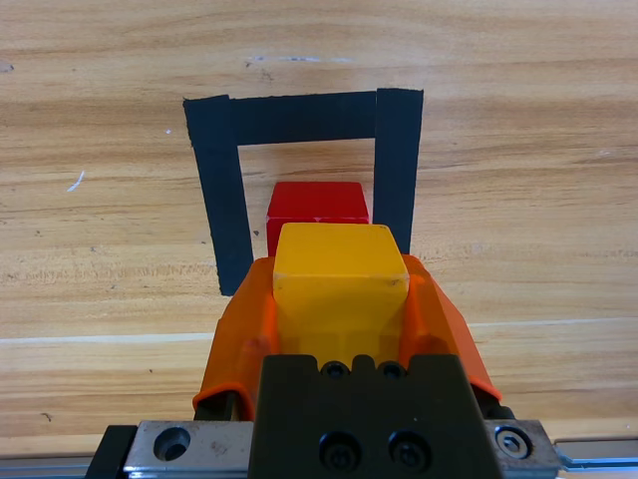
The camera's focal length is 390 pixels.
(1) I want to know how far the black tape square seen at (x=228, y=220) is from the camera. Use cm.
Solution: It's 19.4 cm away.
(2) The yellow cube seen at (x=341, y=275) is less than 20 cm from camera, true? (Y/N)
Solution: Y
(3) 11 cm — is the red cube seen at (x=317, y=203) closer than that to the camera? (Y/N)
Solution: N
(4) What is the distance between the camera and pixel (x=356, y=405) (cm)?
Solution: 6.9 cm from the camera.
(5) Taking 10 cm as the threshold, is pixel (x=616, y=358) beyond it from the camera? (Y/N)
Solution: Y
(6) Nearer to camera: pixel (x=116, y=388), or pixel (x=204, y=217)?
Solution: Pixel (x=204, y=217) is closest.
